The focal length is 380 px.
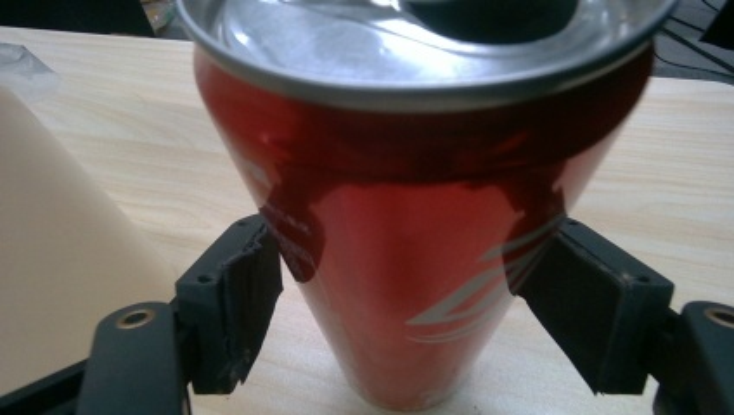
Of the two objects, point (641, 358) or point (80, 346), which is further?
point (80, 346)

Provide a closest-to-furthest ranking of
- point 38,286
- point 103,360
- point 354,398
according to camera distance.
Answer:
point 103,360 < point 38,286 < point 354,398

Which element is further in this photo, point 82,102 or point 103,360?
point 82,102

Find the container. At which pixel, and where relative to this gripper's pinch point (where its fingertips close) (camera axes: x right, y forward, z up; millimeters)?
[61,260], offset (-105, 5, -10)

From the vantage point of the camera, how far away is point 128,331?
0.058m

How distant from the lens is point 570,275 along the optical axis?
7.8 centimetres

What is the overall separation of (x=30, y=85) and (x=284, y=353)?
12.29 inches

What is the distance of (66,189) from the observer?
0.384 feet

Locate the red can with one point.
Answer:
(416, 251)

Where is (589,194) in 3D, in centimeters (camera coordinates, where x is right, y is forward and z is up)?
(11.9, 19.9, 0.7)

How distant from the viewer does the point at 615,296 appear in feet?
0.220

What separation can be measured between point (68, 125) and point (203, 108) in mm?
97

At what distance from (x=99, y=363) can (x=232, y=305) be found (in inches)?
0.88

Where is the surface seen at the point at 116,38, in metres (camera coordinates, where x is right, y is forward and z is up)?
(-0.222, 0.332, 0.150)

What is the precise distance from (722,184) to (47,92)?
45.2 centimetres

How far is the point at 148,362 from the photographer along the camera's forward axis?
0.173 feet

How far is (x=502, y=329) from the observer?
0.529 ft

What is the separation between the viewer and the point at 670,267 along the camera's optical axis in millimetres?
173

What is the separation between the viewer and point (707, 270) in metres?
0.171
